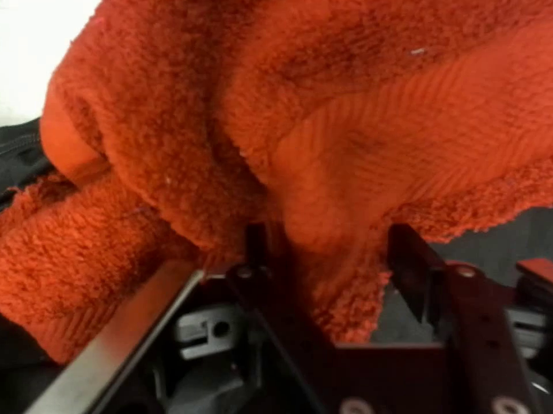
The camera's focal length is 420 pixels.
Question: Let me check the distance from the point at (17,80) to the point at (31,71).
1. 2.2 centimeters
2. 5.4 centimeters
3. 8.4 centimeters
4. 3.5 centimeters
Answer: 2

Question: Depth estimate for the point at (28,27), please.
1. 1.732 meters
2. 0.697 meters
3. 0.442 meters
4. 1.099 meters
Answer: 4

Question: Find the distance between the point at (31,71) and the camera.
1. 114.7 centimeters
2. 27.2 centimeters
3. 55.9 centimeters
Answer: 1

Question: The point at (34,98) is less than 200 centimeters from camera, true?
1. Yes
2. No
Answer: 1

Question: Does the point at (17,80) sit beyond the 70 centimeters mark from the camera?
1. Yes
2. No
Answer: 1

